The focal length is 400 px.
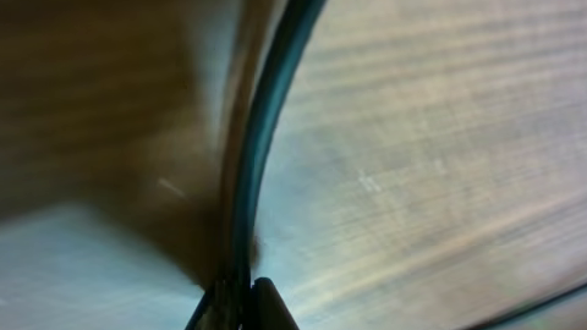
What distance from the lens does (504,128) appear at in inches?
3.83

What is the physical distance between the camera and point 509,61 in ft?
0.271

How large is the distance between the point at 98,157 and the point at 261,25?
33 millimetres

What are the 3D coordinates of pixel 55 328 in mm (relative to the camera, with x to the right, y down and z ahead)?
(-53, 36, 84)

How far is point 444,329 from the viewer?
6.95 inches

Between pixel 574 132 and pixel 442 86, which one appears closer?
pixel 442 86

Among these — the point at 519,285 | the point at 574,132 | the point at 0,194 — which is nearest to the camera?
the point at 0,194

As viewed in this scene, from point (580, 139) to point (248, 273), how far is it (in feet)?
0.310

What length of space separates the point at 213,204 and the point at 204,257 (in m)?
0.016

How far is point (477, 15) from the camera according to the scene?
0.072 metres

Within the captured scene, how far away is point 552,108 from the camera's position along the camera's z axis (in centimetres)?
9.9

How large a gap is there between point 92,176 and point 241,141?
0.026 meters

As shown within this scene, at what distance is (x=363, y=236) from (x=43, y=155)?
0.252 feet

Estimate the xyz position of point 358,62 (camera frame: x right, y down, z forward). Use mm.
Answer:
(11, -17, 68)

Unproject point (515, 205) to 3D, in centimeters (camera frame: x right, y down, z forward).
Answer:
(6.5, 1.2, 12.5)

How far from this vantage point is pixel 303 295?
0.374 feet

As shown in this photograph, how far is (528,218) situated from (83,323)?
132 mm

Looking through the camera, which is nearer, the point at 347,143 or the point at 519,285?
the point at 347,143

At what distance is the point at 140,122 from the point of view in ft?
0.196

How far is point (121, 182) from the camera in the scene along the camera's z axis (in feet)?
0.216

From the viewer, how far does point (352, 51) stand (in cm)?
6.7

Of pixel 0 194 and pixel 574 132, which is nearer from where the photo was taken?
pixel 0 194

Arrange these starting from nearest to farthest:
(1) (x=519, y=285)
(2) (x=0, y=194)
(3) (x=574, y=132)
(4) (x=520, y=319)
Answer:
1. (2) (x=0, y=194)
2. (3) (x=574, y=132)
3. (1) (x=519, y=285)
4. (4) (x=520, y=319)
